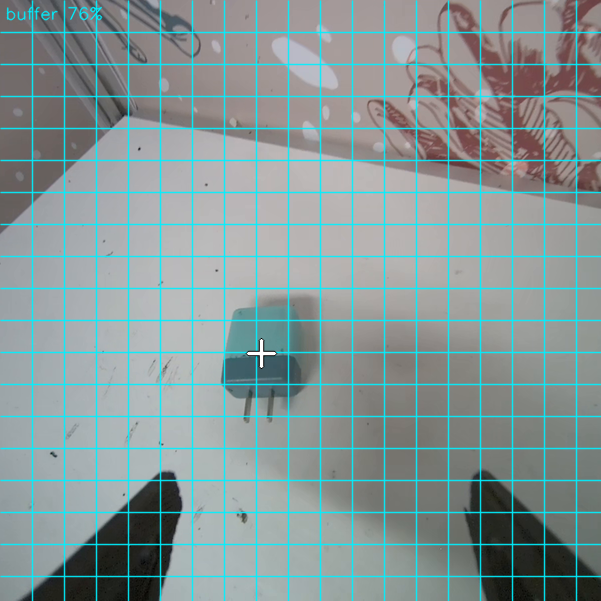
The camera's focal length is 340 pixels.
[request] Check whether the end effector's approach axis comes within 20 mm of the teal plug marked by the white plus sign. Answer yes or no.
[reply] no
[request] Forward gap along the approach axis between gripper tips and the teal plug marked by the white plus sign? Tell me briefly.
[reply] Looks like 92 mm.
